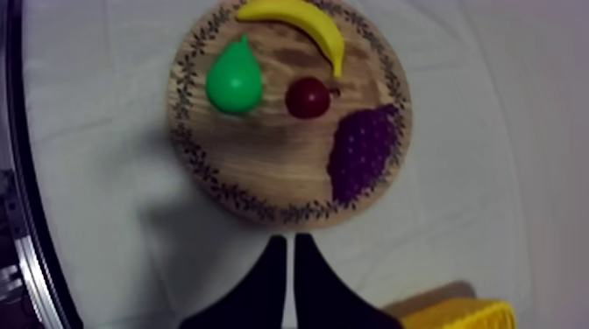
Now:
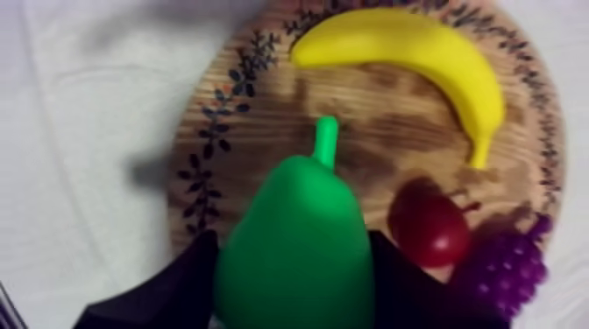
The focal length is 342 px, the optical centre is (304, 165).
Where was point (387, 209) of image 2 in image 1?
[284, 94]
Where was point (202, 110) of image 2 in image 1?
[194, 36]
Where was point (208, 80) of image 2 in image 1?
[198, 24]
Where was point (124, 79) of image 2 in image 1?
[157, 22]
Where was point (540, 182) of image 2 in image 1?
[388, 94]
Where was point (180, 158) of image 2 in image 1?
[180, 55]
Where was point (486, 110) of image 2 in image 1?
[332, 39]
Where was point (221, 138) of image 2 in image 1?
[200, 49]
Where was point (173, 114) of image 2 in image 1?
[179, 39]
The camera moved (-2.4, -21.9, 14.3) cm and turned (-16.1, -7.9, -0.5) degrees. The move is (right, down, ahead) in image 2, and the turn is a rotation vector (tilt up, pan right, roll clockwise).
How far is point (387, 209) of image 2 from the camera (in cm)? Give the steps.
Same point in image 1: (284, 94)
Lens distortion: small
Corrected for the turn = (284, 94) rotated by (16.1, 7.9, 0.5) degrees = (333, -16)
Shift in y = -16 - 209 = -225 px
Pixels from centre = -16 - 165 = -181 px
Depth = (focal length * move down - pixels from centre * move ahead) / shift = (342 * (-21.9) - (-181) * 14.3) / (-225) = (-7489.8 - (-2588.3)) / (-225) = -4901.5 / (-225) = 21.8 cm
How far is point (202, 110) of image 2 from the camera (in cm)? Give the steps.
Same point in image 1: (194, 36)
Lens distortion: too large to triangulate
Depth ≈ 17.9 cm
